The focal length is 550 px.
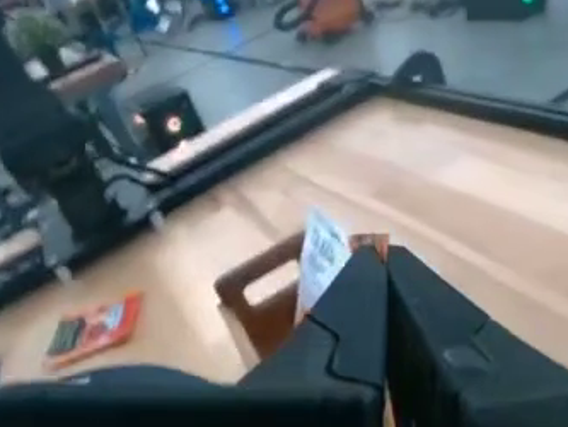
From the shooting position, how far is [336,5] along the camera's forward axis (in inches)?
152.36

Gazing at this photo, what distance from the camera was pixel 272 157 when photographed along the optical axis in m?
0.65

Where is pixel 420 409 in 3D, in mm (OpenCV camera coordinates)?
(20, 28, 80)

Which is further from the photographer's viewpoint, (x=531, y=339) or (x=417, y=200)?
(x=417, y=200)

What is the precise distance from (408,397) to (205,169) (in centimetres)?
57.8

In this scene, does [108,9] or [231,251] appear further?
[108,9]

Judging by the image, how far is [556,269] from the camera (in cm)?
33.5

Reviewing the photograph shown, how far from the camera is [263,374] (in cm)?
6.2

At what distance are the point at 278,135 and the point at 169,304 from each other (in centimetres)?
26.7

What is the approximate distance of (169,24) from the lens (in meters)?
4.33

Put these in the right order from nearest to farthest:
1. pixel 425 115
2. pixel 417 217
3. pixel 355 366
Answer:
pixel 355 366 → pixel 417 217 → pixel 425 115

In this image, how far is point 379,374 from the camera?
0.205 ft

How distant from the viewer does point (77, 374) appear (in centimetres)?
43.9

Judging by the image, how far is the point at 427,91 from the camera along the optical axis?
0.60m

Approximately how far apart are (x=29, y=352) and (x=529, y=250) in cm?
41.4

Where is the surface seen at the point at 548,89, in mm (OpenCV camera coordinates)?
(1142, -533, 2266)

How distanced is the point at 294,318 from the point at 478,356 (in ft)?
1.02

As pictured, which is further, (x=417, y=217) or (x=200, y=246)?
(x=200, y=246)

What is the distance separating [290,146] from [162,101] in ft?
7.26

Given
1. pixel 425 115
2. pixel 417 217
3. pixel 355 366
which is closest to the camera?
pixel 355 366

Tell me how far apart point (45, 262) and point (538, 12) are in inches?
126.83

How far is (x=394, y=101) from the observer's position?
25.60 inches

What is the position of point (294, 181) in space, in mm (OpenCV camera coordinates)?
(12, -33, 576)
